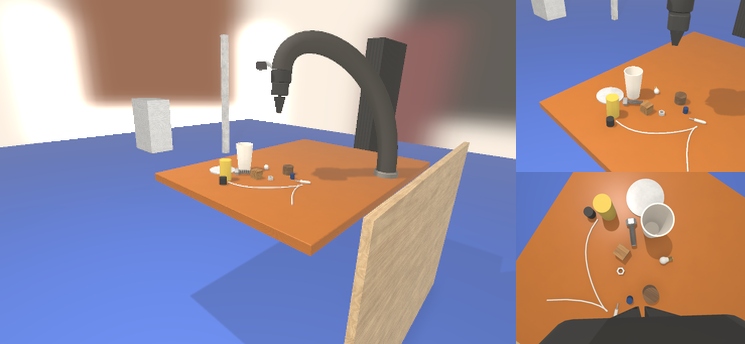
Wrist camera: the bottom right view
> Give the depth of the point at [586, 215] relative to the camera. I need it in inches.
14.0 inches
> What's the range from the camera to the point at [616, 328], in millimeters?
68 millimeters
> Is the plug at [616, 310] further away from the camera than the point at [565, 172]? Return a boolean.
false
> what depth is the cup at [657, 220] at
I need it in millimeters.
348 millimeters
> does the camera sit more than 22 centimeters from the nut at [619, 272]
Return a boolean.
true
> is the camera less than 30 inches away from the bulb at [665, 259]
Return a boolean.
true
